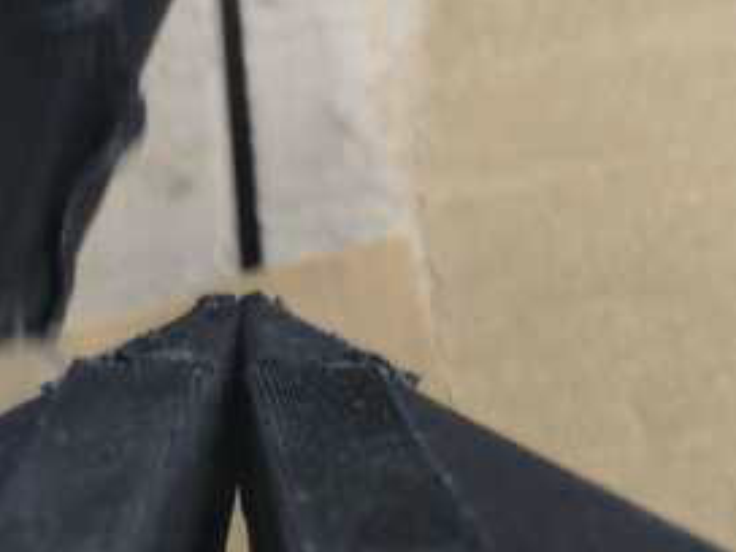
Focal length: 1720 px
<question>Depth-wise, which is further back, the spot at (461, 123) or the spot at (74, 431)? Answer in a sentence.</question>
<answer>It would be the spot at (461, 123).</answer>
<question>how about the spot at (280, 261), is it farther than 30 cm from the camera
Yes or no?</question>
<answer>no</answer>
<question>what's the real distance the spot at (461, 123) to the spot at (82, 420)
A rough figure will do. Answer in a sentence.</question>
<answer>That's roughly 14 cm.</answer>
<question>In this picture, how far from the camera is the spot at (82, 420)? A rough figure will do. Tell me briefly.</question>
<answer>10 cm from the camera.</answer>
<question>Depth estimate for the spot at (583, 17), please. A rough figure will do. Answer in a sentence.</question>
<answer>It's roughly 24 cm from the lens.</answer>
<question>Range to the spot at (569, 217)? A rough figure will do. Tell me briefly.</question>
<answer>Maybe 22 cm.</answer>
